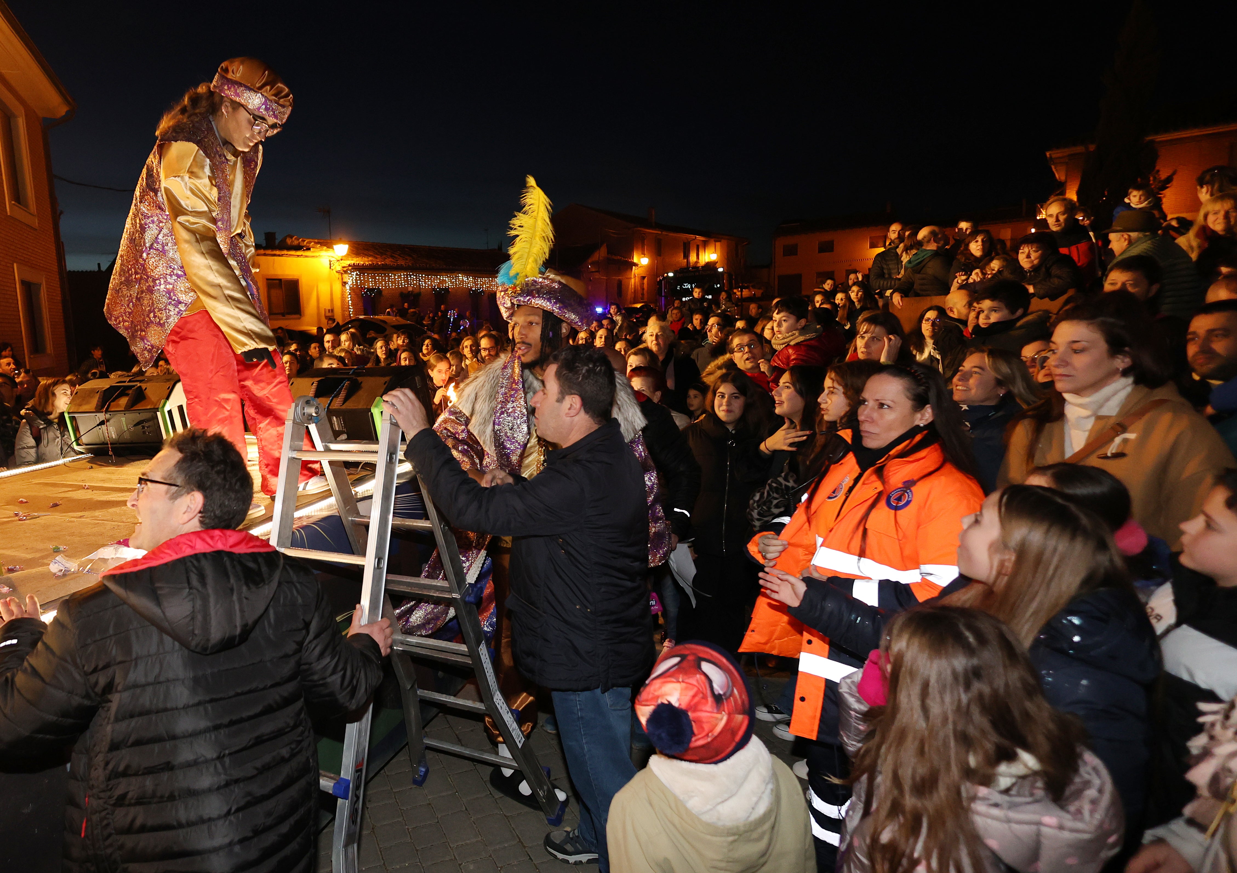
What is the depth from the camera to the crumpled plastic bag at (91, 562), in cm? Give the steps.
Edges: (50, 571), (145, 551)
True size across the view ~ 38.6 cm
Apparent size = sqrt((145 - 50)**2 + (571 - 551)**2) = 97 px
Focal length ~ 690 px
Depth = focal length * true size / apparent size = 690 * 38.6 / 97 = 274.6 cm
